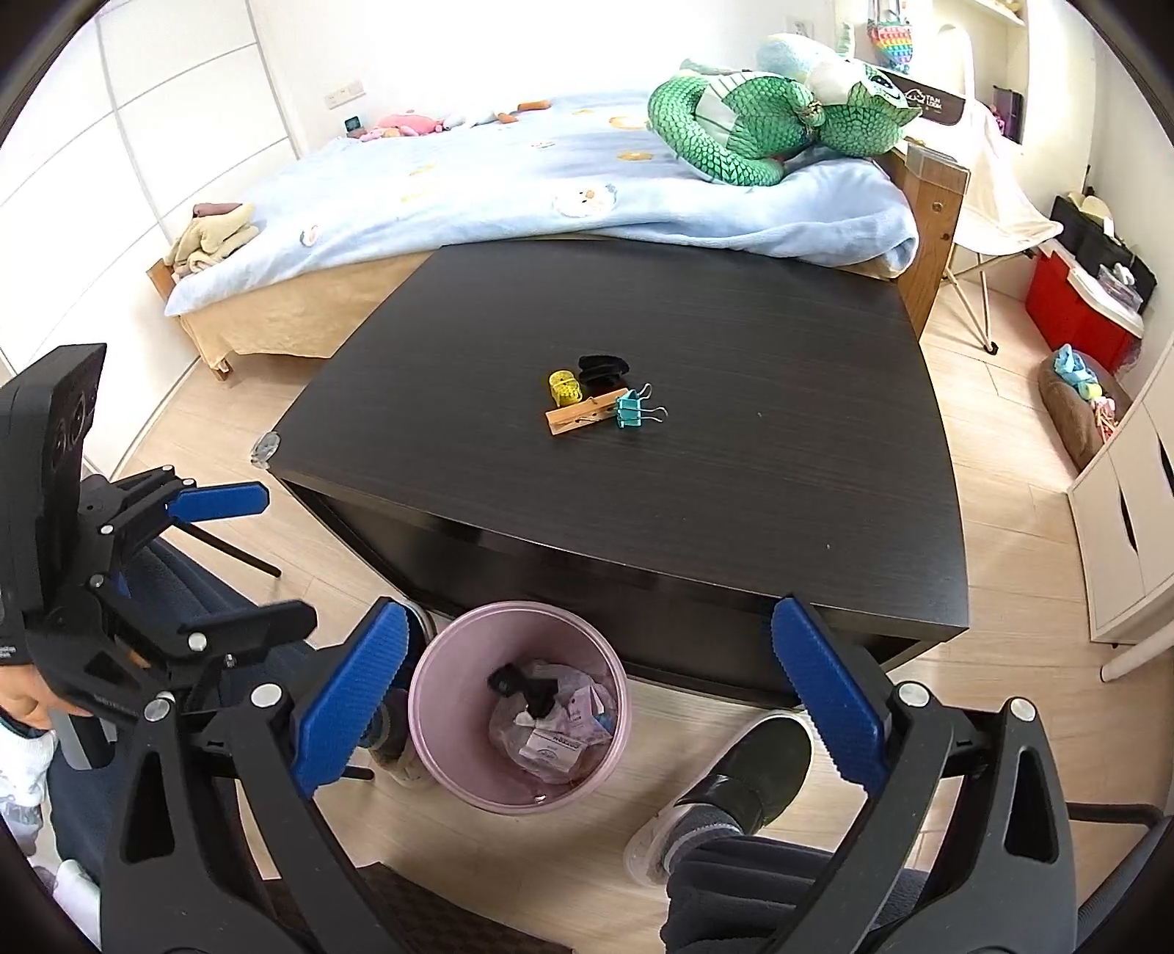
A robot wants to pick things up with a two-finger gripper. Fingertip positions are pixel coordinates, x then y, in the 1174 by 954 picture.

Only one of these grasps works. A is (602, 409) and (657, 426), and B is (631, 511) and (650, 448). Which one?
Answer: A

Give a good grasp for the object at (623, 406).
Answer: [[607, 416], [650, 414]]

